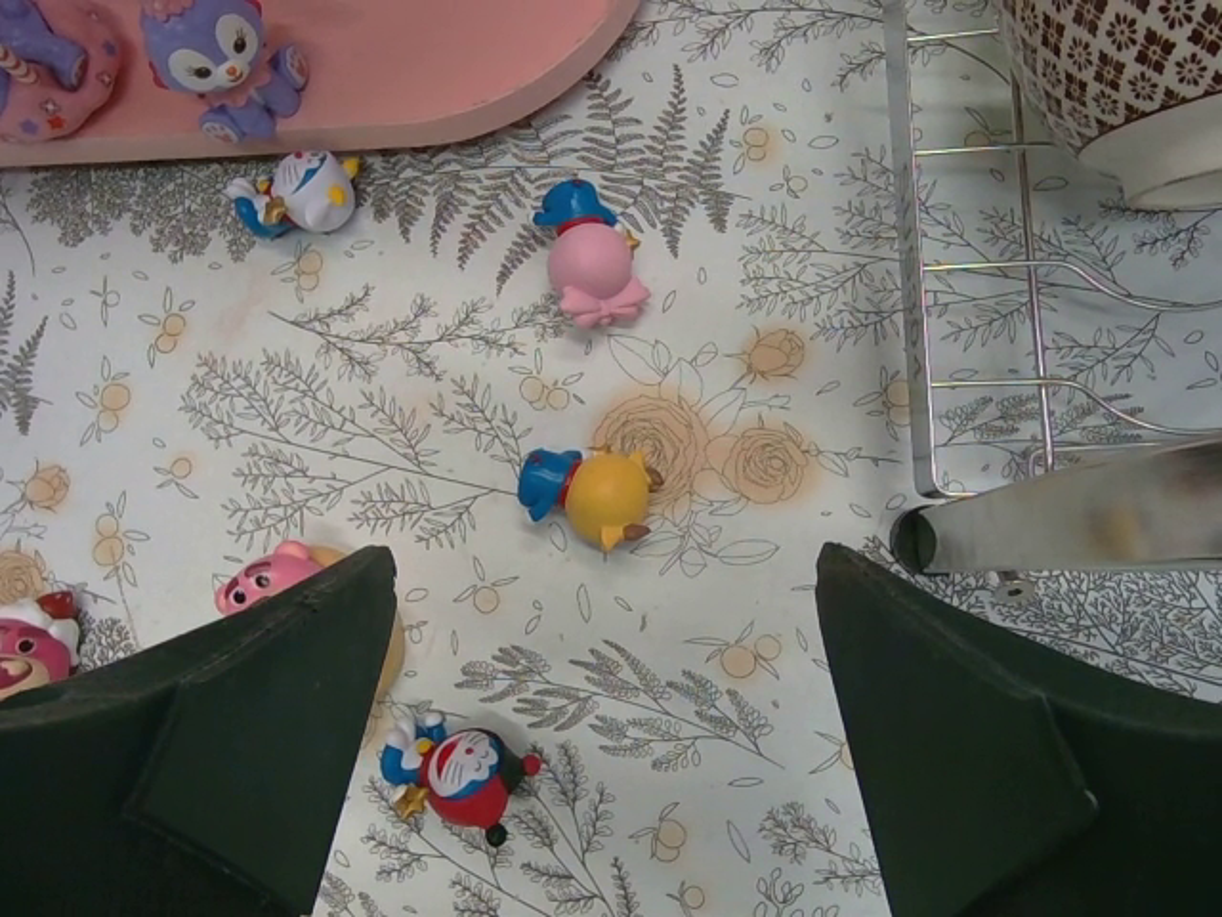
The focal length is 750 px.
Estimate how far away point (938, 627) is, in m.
0.10
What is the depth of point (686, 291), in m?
0.27
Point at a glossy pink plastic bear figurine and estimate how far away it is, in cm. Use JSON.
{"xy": [291, 564], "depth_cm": 24.4}
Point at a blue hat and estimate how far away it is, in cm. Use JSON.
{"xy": [569, 201], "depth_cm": 25.9}
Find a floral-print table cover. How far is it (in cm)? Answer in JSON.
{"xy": [218, 396], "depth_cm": 28.9}
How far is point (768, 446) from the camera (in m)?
0.26
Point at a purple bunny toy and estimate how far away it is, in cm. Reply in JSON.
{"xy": [205, 48], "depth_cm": 22.9}
